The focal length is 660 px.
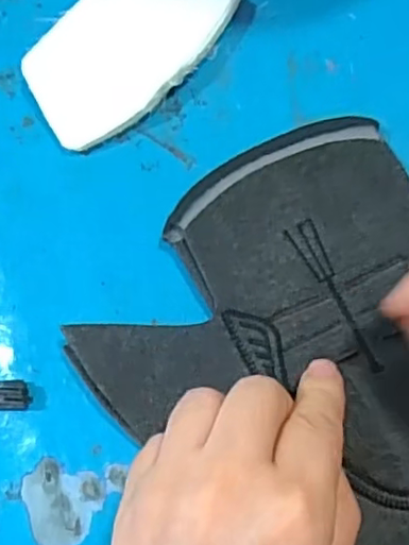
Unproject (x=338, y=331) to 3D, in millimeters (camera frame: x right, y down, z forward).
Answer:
(54, 25, 267)

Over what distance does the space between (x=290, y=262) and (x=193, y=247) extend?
0.04 meters

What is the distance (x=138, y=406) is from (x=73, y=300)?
0.187 ft

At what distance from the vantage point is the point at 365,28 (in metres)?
0.31

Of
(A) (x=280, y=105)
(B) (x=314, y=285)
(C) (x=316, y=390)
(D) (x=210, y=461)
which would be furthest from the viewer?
(A) (x=280, y=105)

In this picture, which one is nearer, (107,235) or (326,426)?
(326,426)

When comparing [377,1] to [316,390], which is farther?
[377,1]

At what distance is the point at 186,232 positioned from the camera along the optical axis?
0.911 ft

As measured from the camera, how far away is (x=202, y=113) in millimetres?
301

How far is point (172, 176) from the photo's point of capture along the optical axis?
11.61 inches

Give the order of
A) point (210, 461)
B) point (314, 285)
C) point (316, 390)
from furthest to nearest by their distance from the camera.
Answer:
point (314, 285), point (316, 390), point (210, 461)

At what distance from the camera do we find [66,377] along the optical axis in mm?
275

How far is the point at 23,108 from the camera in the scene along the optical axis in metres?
0.30

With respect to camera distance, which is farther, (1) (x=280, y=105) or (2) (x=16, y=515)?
(1) (x=280, y=105)

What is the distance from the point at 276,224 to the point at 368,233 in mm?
37

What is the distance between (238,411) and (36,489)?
4.07 inches

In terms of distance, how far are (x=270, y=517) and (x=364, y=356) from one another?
3.80 inches

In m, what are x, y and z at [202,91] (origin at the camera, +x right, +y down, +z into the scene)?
(-0.001, -0.076, 0.303)

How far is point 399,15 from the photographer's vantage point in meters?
0.31

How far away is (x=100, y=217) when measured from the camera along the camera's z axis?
0.29 meters

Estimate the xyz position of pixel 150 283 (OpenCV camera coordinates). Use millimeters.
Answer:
(-23, 5, 284)

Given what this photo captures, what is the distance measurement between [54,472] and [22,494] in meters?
0.02

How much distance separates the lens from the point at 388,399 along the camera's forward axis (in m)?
0.26
